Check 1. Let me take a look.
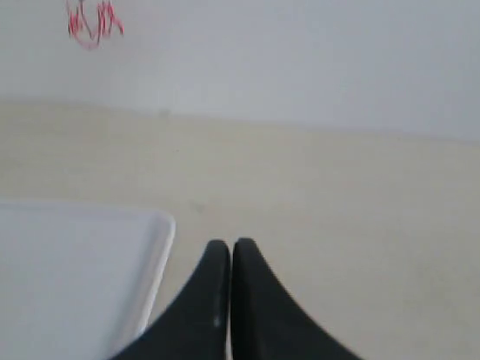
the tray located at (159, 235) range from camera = 0.45 m
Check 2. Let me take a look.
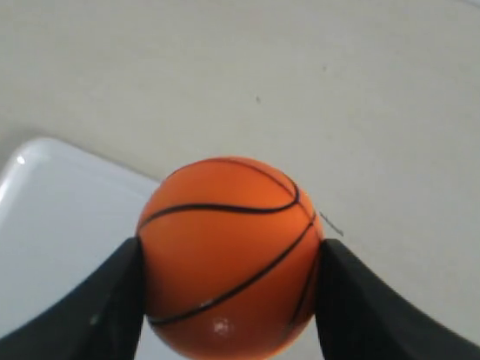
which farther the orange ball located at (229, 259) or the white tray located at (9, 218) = The white tray
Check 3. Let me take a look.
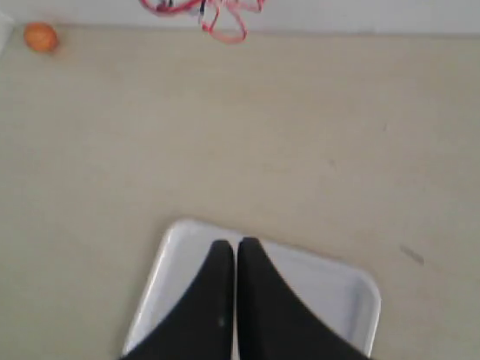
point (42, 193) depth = 0.69 m
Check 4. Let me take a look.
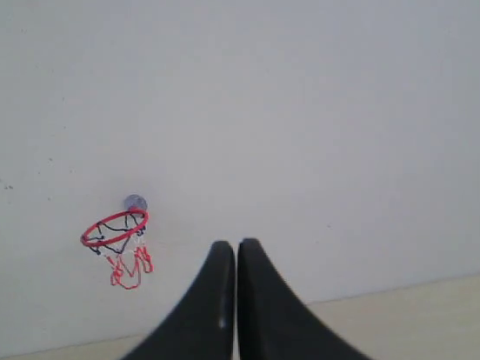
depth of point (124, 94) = 0.67 m
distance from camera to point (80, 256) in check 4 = 0.75 m
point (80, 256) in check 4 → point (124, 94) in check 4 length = 0.30 m
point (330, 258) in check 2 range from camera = 0.11 m
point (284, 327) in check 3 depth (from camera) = 0.08 m
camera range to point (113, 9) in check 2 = 0.41 m
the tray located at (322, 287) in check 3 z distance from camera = 0.42 m
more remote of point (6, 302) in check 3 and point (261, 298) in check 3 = Point (6, 302) in check 3
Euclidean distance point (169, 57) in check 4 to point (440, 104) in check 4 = 0.40 m
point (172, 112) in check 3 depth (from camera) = 0.60 m
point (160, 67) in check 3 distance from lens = 0.65 m
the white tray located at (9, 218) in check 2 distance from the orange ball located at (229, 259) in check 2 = 0.33 m
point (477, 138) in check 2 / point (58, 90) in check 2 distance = 0.37 m
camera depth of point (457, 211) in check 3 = 0.38 m
